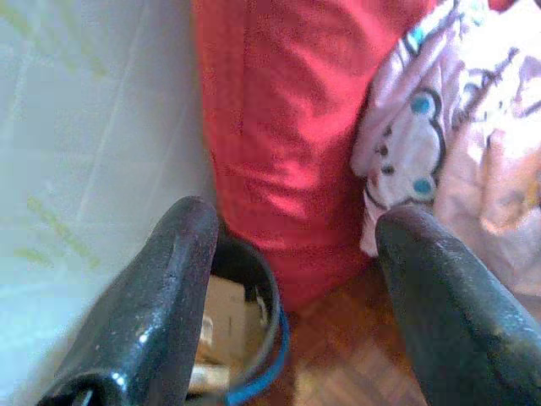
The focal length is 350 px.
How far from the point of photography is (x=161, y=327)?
0.06m

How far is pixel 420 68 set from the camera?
51.4 cm

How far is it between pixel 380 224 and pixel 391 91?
1.597ft

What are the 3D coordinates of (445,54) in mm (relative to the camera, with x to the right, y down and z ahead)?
(261, -224, 510)

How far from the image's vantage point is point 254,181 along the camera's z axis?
1.582ft

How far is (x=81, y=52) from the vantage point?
372 millimetres

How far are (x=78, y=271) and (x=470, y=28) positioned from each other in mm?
710

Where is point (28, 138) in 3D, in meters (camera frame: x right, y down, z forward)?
(-0.273, -0.073, 0.381)

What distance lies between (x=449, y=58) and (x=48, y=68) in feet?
1.73

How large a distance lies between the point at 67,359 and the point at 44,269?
1.691 feet

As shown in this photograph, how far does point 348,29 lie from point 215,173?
0.26 m

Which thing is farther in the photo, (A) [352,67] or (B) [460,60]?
(B) [460,60]

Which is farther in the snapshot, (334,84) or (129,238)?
(129,238)

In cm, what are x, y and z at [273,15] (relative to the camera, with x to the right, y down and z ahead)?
(0.1, -17.2, 31.2)

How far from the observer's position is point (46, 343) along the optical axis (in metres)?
0.55

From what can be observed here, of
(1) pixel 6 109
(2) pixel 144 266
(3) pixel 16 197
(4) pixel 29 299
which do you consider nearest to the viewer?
(2) pixel 144 266

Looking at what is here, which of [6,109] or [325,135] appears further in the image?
[325,135]

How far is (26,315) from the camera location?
49.7cm

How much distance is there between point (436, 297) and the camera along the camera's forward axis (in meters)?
0.07

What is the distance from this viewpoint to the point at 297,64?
13.98 inches

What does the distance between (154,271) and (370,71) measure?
0.47 metres

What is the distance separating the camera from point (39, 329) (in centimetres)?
52.3

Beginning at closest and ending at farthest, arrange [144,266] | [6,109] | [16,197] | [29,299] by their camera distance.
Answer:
[144,266] → [6,109] → [16,197] → [29,299]
